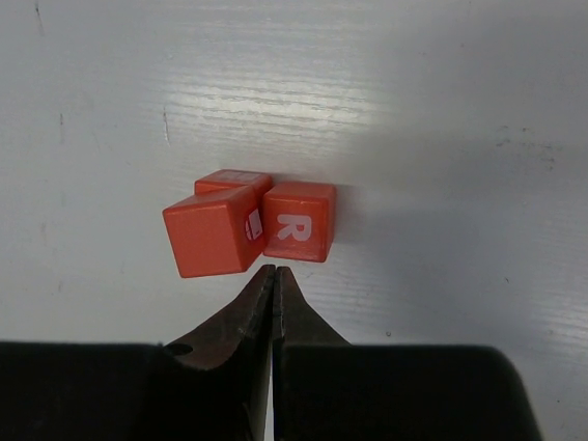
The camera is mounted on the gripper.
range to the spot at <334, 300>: 21.7 centimeters
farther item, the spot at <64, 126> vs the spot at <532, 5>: The spot at <64, 126>
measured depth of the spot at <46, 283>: 25.8 centimeters
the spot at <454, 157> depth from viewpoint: 18.5 centimeters
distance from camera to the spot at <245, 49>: 19.1 centimeters
